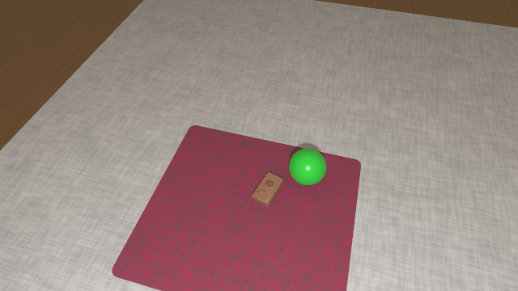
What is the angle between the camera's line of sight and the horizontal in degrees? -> 51 degrees
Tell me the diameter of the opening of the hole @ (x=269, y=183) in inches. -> 0.6 in
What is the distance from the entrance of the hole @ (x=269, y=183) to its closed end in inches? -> 0.3 in
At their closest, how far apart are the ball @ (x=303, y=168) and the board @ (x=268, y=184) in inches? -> 0.6 in
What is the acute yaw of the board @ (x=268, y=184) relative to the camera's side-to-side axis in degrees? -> 60 degrees
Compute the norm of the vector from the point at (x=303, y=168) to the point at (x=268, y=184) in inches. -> 3.1 in
